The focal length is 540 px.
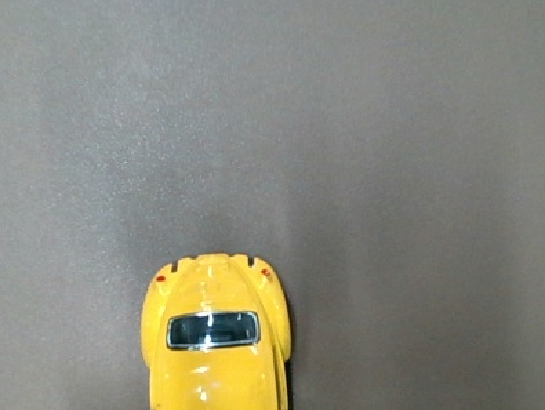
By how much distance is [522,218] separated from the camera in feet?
0.615

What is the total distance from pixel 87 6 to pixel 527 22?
0.151m

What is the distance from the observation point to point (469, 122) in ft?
0.618

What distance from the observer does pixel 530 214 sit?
0.188 meters

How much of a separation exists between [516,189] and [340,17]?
85mm

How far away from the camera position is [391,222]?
18.5 cm

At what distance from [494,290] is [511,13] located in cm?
9.6

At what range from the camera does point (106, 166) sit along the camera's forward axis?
0.181m

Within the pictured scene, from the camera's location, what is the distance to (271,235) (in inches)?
7.19

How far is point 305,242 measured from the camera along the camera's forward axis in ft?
0.601

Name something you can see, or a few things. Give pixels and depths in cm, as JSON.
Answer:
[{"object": "car", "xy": [215, 389], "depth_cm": 14.6}]

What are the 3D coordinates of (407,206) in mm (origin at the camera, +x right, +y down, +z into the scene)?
(46, 1, 186)

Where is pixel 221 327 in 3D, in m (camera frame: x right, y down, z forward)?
(-0.015, 0.035, 0.151)

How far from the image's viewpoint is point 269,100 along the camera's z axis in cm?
18.5

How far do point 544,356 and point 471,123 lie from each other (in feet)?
0.280
